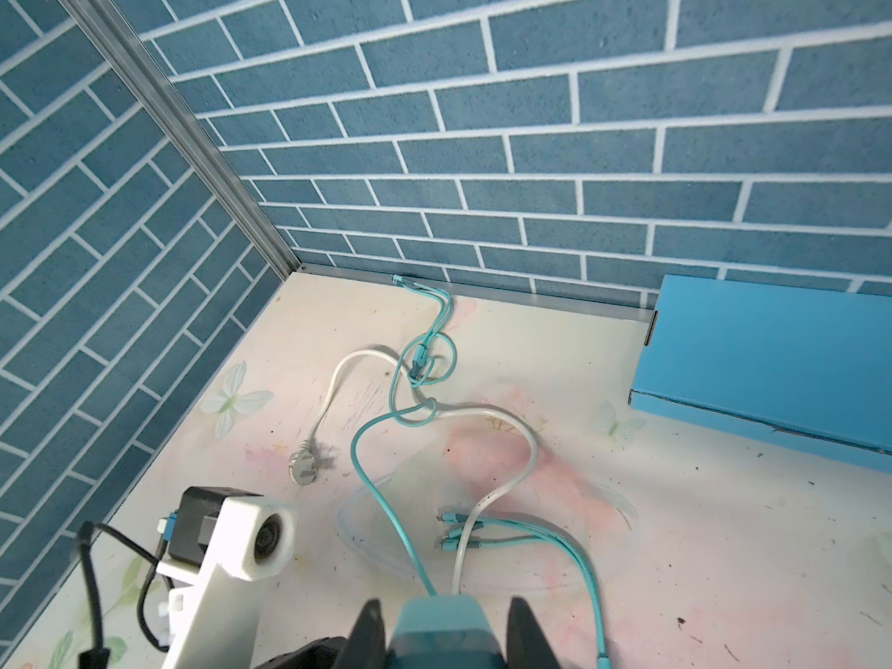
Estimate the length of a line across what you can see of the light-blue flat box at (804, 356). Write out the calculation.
Physical size ≈ 13.3 cm
Edge pixels: (795, 450), (811, 288)
Size in the image = √((811 - 795)² + (450 - 288)²) = 163 px
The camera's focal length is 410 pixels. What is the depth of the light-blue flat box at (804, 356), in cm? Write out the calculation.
Distance from the camera = focal length · physical size / size in the image = 410 · 13.3 / 163 = 33.5 cm
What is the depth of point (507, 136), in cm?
36.3
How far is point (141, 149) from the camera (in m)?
0.515
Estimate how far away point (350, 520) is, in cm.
40.8
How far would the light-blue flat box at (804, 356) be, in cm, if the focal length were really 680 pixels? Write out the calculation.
Distance from the camera = focal length · physical size / size in the image = 680 · 13.3 / 163 = 55.5 cm
